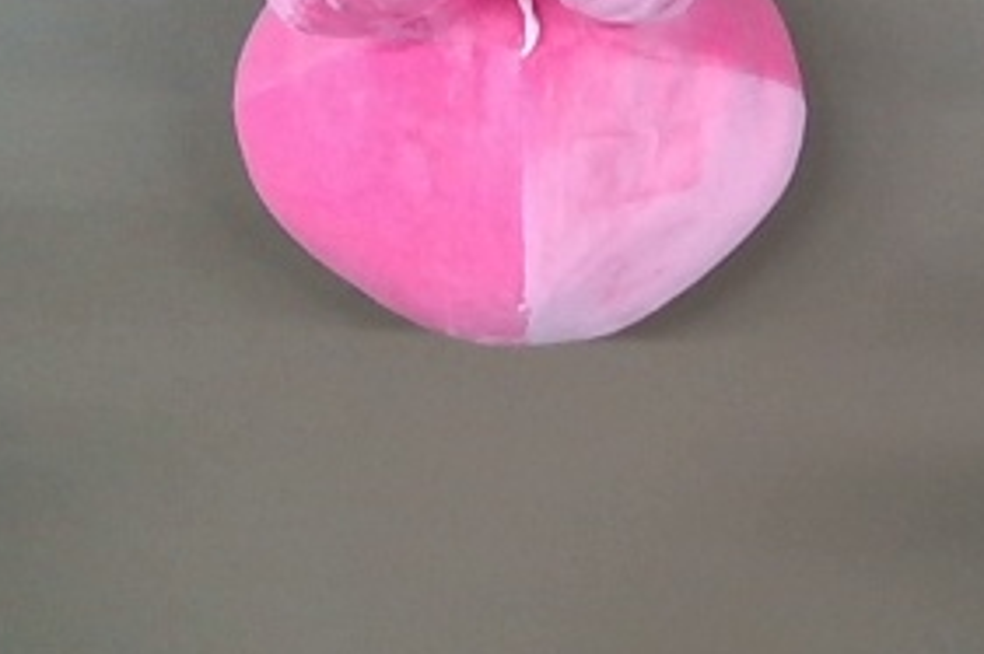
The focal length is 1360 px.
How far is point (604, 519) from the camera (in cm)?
55.6
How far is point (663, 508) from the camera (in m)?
0.554
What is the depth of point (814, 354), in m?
0.539
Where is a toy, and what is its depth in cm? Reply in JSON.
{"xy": [520, 85], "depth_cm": 36.7}
